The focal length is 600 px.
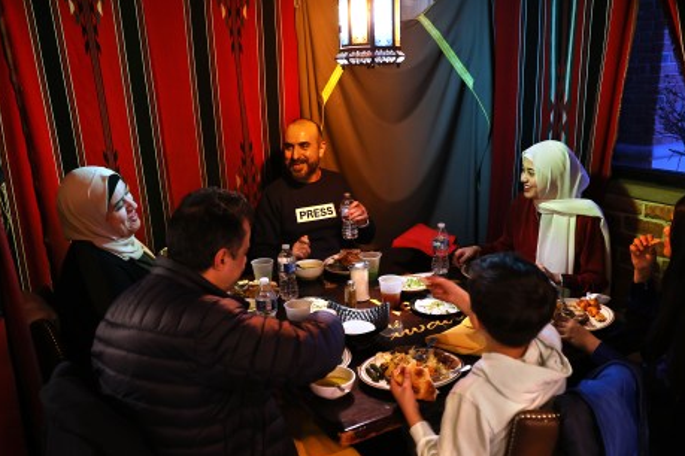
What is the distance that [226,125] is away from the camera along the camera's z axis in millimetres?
3990

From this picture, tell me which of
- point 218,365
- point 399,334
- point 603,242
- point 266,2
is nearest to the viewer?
point 218,365

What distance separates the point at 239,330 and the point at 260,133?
271cm

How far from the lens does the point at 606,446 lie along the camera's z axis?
1.57m

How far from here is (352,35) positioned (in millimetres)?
2821

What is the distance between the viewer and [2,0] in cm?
313

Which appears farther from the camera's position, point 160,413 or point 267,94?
point 267,94

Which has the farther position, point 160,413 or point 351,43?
point 351,43

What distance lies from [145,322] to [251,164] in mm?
2630

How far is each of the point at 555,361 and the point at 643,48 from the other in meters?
2.58

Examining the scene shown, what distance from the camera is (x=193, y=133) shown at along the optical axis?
3.89 meters

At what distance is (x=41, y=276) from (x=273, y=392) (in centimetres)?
207

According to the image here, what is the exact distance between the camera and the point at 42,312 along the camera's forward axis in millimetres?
2422

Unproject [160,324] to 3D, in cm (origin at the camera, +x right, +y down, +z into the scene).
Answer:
(-49, 26, 159)

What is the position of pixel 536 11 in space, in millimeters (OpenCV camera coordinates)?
(1203, -1346, 3811)

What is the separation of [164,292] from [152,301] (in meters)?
0.04

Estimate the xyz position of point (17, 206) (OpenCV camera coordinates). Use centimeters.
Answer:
(-181, -12, 329)

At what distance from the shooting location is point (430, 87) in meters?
4.36

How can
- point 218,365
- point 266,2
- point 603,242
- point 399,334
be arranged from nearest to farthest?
1. point 218,365
2. point 399,334
3. point 603,242
4. point 266,2

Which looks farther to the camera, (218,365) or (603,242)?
(603,242)

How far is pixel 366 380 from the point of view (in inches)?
80.1

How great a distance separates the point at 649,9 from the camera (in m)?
3.50

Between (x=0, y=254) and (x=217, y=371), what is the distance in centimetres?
109
